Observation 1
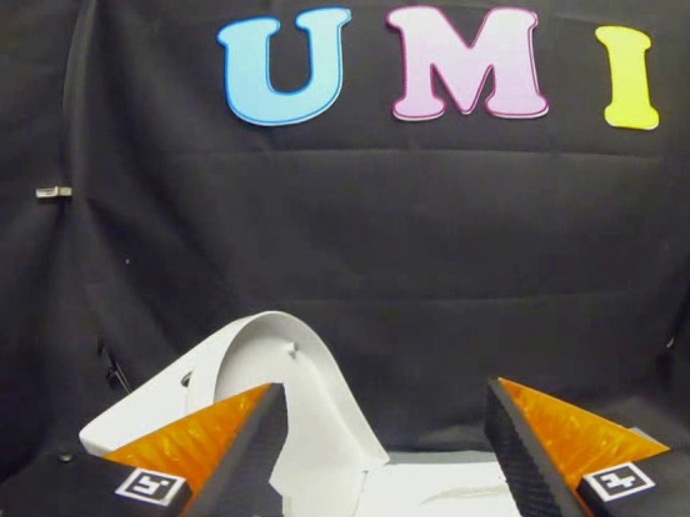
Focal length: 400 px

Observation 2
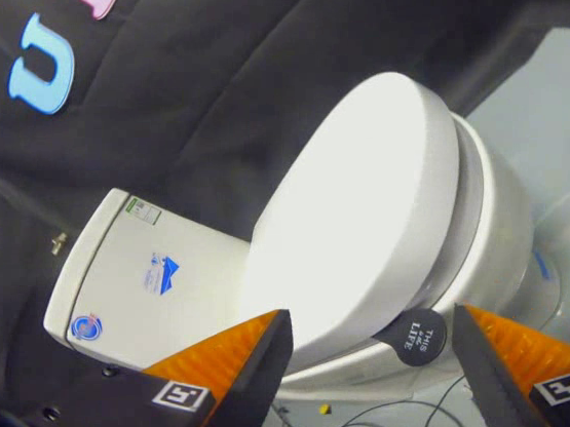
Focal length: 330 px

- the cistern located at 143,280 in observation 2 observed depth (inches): 20.8
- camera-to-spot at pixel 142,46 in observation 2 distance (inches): 28.5
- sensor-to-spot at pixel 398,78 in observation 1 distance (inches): 31.0
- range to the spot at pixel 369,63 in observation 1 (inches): 30.9
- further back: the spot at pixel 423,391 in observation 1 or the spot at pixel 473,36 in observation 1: spot at pixel 423,391 in observation 1
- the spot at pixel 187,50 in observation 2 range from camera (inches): 29.4
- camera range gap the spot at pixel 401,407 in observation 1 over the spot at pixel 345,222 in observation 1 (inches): 7.1
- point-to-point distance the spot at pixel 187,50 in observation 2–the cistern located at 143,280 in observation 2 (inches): 25.3
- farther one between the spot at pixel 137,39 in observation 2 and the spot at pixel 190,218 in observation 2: spot at pixel 190,218 in observation 2
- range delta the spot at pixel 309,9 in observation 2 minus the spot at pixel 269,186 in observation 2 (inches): -16.3
